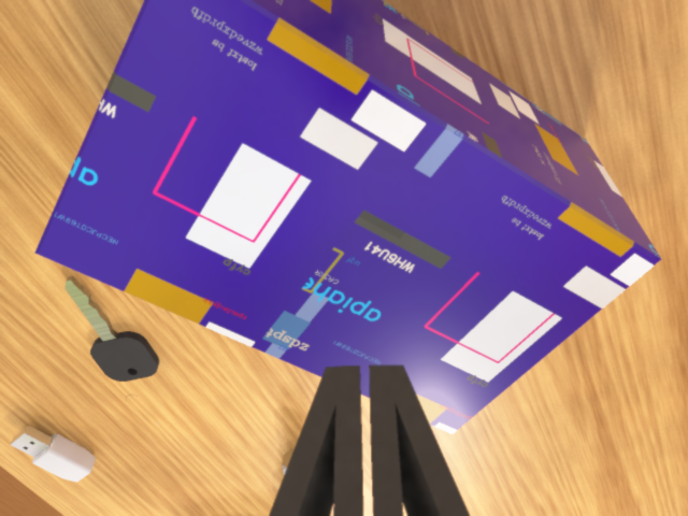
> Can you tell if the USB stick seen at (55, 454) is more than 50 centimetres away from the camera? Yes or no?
no
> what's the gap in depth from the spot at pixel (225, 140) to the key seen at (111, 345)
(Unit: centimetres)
11.6 centimetres
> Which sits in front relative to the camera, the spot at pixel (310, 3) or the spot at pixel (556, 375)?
the spot at pixel (310, 3)
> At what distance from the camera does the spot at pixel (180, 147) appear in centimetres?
12.9 centimetres
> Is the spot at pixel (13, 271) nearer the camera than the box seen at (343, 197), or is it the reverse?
the box seen at (343, 197)
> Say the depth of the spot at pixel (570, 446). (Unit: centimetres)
28.6 centimetres
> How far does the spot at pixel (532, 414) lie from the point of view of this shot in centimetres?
27.2 centimetres
